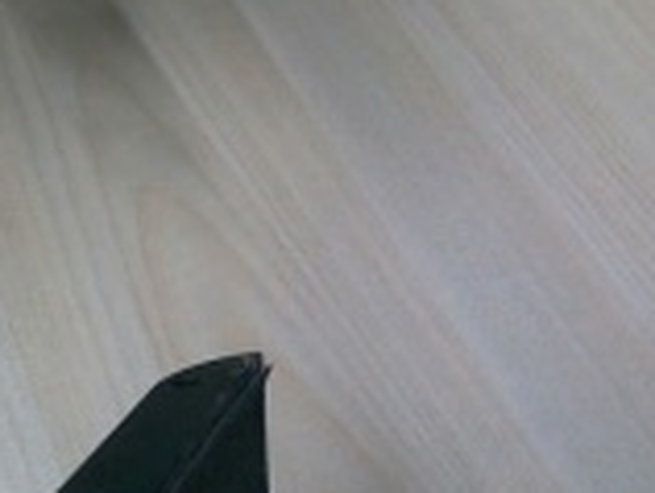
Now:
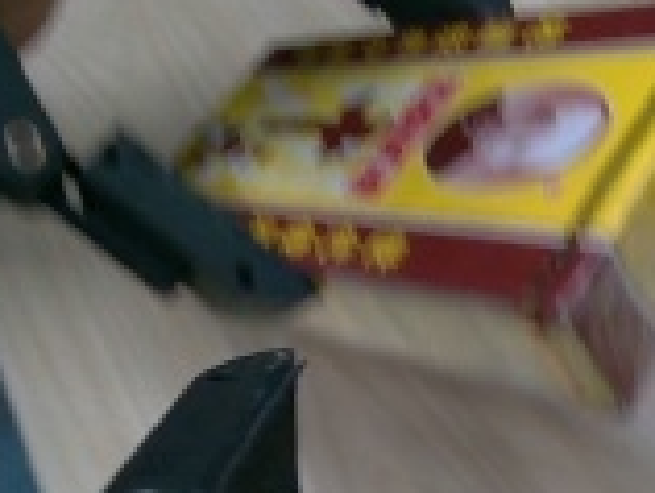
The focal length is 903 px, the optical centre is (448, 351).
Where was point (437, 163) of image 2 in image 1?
out of view
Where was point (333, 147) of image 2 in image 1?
out of view
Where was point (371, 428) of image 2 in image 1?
[134, 141]
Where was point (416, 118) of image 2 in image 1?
out of view
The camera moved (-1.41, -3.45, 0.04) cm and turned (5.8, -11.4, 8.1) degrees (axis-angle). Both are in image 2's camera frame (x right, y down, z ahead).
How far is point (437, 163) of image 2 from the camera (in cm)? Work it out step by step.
In image 1: out of view, so can't triangulate
Depth ≈ 13.6 cm
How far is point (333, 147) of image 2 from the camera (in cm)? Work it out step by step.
In image 1: out of view, so can't triangulate
Depth ≈ 15.4 cm
